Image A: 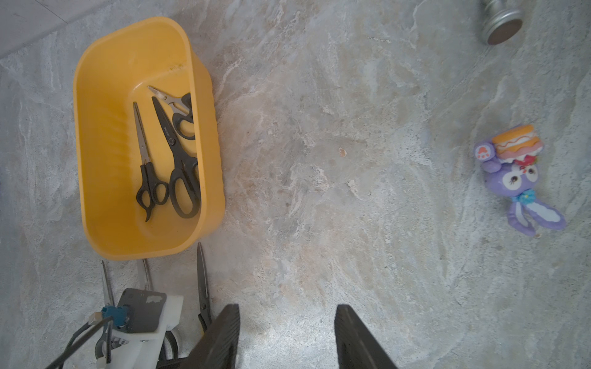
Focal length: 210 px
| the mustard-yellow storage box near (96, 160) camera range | 26.5 cm. |
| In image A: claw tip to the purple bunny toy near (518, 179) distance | 23.4 cm. |
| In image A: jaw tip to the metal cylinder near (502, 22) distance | 29.9 cm. |
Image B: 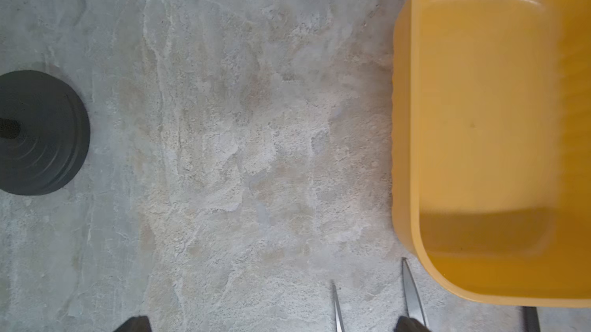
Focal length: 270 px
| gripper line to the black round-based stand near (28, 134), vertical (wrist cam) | 1.2 cm up. |
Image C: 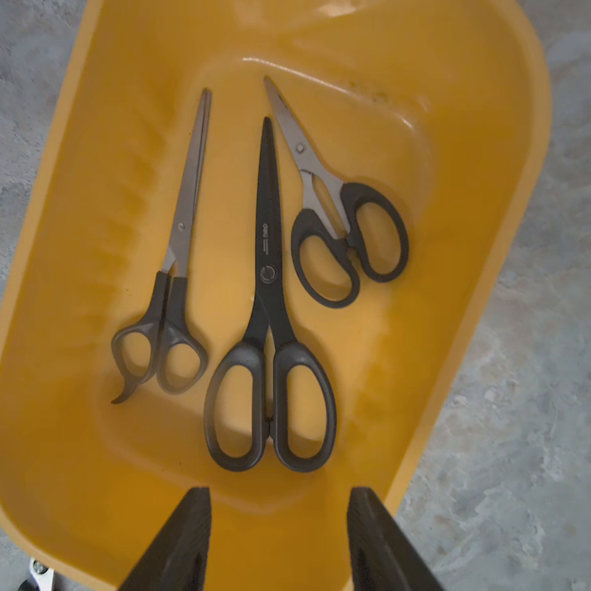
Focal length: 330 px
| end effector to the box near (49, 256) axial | 6.9 cm. |
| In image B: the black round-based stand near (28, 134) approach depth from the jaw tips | 16.3 cm. |
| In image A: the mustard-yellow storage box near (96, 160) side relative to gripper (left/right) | Left. |
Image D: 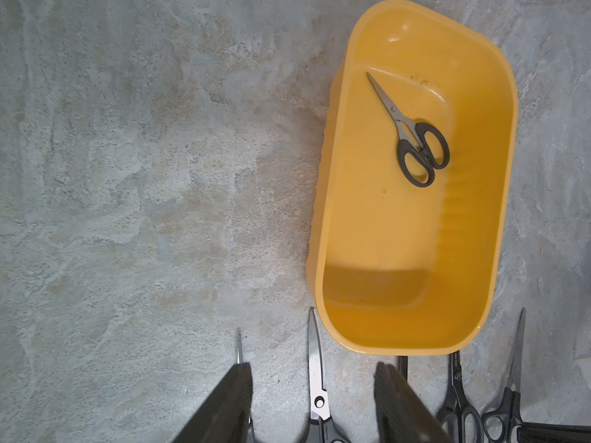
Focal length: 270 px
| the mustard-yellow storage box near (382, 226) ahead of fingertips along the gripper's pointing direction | 17.0 cm. |
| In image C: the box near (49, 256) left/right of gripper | Left. |
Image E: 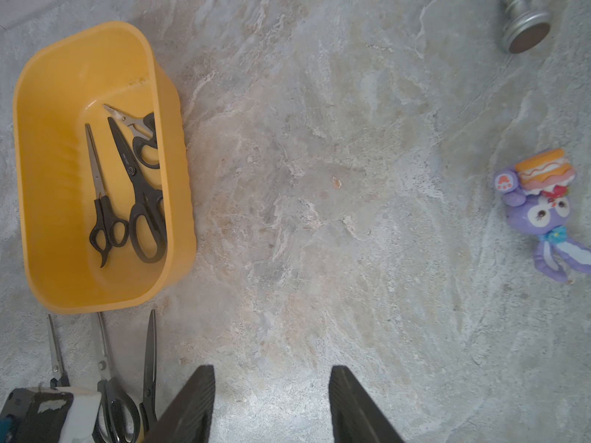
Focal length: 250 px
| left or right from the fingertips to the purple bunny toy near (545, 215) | Right. |
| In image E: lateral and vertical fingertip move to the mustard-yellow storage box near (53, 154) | 25.1 cm left and 3.9 cm up. |
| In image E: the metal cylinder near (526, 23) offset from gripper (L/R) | 19.6 cm right. |
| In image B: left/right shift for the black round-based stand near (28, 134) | 21.9 cm left. |
